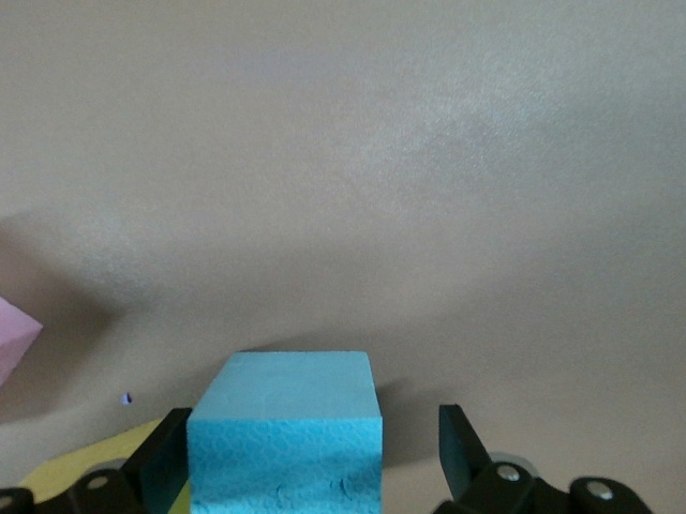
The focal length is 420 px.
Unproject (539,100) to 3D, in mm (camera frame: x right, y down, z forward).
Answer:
(83, -68, 176)

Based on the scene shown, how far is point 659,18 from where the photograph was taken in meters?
0.174

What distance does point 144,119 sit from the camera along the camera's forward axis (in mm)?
170

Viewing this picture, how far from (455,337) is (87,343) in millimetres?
161

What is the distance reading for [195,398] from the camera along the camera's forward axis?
18.3 centimetres

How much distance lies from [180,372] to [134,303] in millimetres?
36

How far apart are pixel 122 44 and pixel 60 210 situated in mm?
73

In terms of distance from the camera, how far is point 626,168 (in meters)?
0.180

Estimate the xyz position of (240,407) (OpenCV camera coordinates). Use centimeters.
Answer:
(-3.3, 4.7, 12.9)

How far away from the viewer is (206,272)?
0.178 m

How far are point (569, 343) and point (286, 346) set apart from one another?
12.8 cm

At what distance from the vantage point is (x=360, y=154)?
0.574 feet

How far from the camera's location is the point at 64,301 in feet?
0.579

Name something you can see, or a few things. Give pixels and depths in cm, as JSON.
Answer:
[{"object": "lone block", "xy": [286, 428], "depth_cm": 12.3}]

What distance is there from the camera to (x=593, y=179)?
18.0cm
